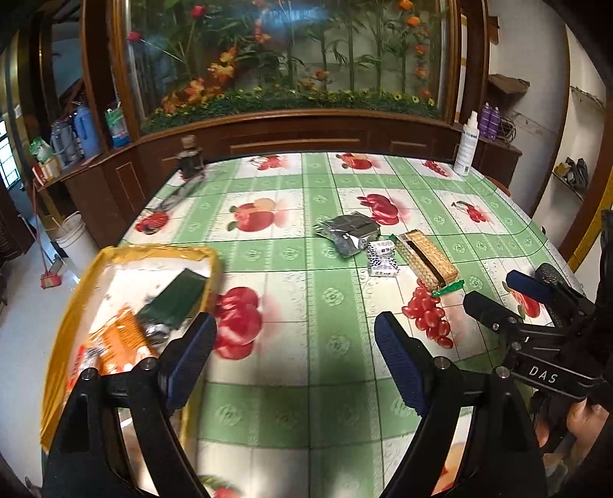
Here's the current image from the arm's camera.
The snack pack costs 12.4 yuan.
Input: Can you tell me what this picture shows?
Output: A table with a fruit-patterned cloth holds a few packets and a tray of packaged items, with black gripper parts in the foreground and a glass-fronted plant display behind.
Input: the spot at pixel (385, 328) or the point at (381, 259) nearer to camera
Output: That would be the spot at pixel (385, 328).
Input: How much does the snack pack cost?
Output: 12.4 yuan
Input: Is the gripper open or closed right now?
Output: The gripper is open.
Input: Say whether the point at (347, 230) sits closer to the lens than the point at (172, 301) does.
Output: No
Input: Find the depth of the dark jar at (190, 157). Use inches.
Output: The depth is 18 inches.
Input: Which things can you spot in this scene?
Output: I can see a table with a patterned cloth, several packets, a yellow-edged tray, a white bottle, a bucket, plants behind glass and black gripper parts.
